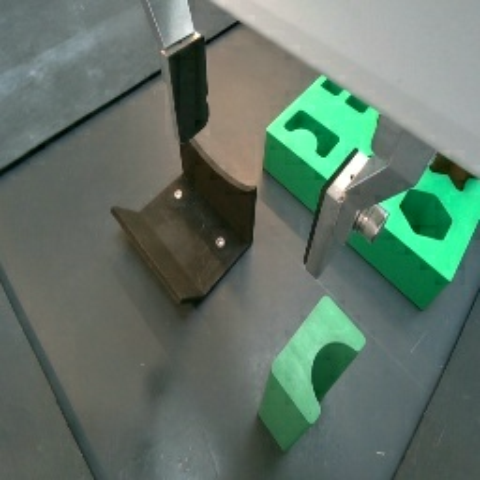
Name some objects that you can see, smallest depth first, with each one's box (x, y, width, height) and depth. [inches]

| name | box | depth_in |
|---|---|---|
| green shape sorter block | [259, 296, 107, 154] | 7.6 |
| brown star-shaped peg | [429, 154, 43, 37] | 12.8 |
| green shape sorter block | [349, 169, 131, 140] | 13.0 |
| green block with notch | [264, 77, 216, 232] | 13.0 |
| black curved bracket | [112, 141, 145, 161] | 13.5 |
| green shape sorter block | [264, 77, 115, 133] | 14.8 |

